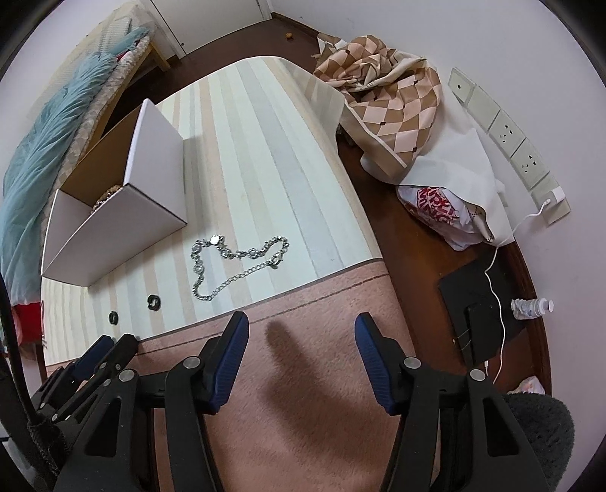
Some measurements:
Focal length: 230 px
Question: which is deeper point (465, 186) or point (303, 236)
(1) point (303, 236) (2) point (465, 186)
Answer: 2

Question: Find the distance between point (191, 133) and the camera.
(1) 32 centimetres (2) 68 centimetres (3) 46 centimetres (4) 22 centimetres
Answer: 4

Question: Point (108, 336) is less than 7.8 centimetres from camera, true?
(1) Yes (2) No
Answer: 2

Question: What's farther from the viewpoint: point (290, 119) or point (369, 174)?
(1) point (369, 174) (2) point (290, 119)
Answer: 1

Question: Could you check if point (411, 148) is closer to the camera than 80 centimetres?
(1) Yes (2) No
Answer: 1

Question: dist point (369, 174) to point (191, 133)?
(1) 56 centimetres (2) 21 centimetres (3) 35 centimetres (4) 90 centimetres
Answer: 1

Question: How far is point (303, 236) away from point (411, 148)?
(1) 199 centimetres (2) 95 centimetres (3) 419 centimetres (4) 45 centimetres
Answer: 4

